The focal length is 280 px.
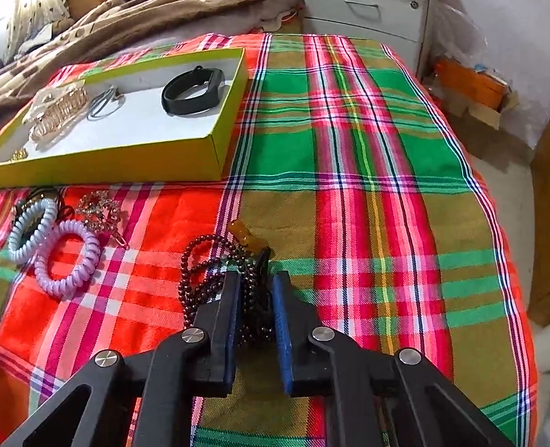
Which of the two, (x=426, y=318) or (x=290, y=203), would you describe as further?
(x=290, y=203)

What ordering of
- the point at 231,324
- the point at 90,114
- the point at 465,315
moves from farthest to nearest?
the point at 90,114 > the point at 465,315 > the point at 231,324

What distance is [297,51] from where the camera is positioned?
28.9 centimetres

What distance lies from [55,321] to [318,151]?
0.191m

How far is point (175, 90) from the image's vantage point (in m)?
0.228

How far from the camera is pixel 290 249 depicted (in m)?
0.140

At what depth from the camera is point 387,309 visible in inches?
4.67

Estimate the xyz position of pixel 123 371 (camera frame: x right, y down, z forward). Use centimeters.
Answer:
(-4.1, 4.2, 6.2)

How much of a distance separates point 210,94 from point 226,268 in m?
0.146

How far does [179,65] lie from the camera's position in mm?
240

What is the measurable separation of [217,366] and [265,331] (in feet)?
0.147

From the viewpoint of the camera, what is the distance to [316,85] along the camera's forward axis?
0.239m

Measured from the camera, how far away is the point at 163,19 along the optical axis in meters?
0.499

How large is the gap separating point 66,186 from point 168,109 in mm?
106

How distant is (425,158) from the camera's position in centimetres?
17.5

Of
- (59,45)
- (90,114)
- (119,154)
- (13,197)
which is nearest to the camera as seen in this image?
(119,154)

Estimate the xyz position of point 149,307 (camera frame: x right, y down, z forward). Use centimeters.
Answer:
(-6.0, 4.2, 12.4)

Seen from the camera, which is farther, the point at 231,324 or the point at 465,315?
the point at 465,315

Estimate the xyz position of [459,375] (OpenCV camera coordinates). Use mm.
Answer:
(86, 70, 95)

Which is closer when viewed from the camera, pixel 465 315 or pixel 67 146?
pixel 465 315

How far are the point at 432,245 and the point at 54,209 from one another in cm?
23.3

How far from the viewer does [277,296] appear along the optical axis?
0.102 meters

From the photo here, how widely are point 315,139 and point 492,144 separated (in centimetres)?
106.5
